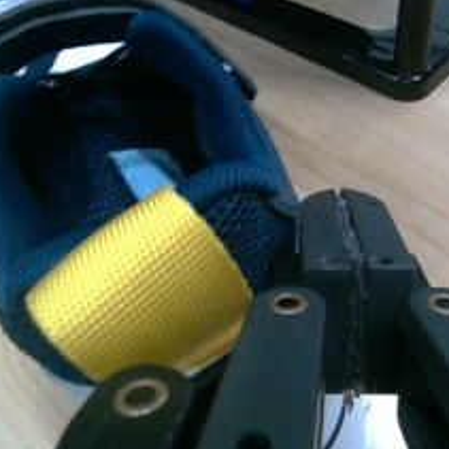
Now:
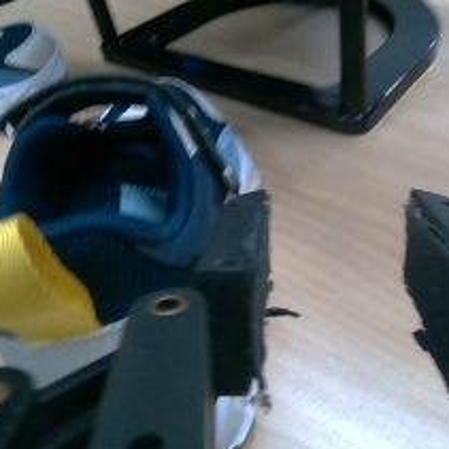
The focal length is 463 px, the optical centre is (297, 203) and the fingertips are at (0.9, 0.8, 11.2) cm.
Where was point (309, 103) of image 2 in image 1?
[355, 52]
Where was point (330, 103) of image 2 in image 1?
[382, 54]
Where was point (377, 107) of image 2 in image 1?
[441, 65]
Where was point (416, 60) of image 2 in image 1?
out of view
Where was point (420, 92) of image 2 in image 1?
out of view
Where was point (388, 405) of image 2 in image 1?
out of view
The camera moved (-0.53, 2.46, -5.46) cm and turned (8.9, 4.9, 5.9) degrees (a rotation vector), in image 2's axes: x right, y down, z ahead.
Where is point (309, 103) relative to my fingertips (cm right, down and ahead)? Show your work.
Same point in image 1: (355, 52)
Lens distortion: small
Without the rotation = (355, 52) rotated by (-8.9, -4.9, -5.9) degrees = (302, 126)
Parallax in y = 126 - 103 = 23 px
Pixels from centre = 126 - 203 = -77 px
Depth = (focal length * move down - pixels from centre * move ahead) / parallax = (463 * 2.46 - (-77) * (-5.46)) / 23 = (1138.98 - 420.42) / 23 = 718.56 / 23 = 31.2 cm
Right of the camera = (x - centre x) * depth / focal length = (309 - 297) * 31.2 / 463 = 0.8 cm
Down from the camera = (y - centre y) * depth / focal length = (103 - 203) * 31.2 / 463 = -6.7 cm
Offset = (right, down, depth) - fingertips = (0.8, -6.7, 31.2) - (0.9, 0.8, 11.2) = (-0.1, -7.5, 20.0) cm
Between the fingers? no
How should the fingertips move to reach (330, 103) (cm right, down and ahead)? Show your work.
Same point in image 1: (382, 54)
Lens distortion: small
Without the rotation = (382, 54) rotated by (-8.9, -4.9, -5.9) degrees = (328, 126)
Parallax in y = 126 - 103 = 23 px
Pixels from centre = 126 - 203 = -77 px
Depth = (focal length * move down - pixels from centre * move ahead) / parallax = (463 * 2.46 - (-77) * (-5.46)) / 23 = (1138.98 - 420.42) / 23 = 718.56 / 23 = 31.2 cm
Right of the camera = (x - centre x) * depth / focal length = (330 - 297) * 31.2 / 463 = 2.2 cm
Down from the camera = (y - centre y) * depth / focal length = (103 - 203) * 31.2 / 463 = -6.7 cm
Offset = (right, down, depth) - fingertips = (2.2, -6.7, 31.2) - (0.9, 0.8, 11.2) = (1.3, -7.5, 20.0) cm
Between the fingers? no
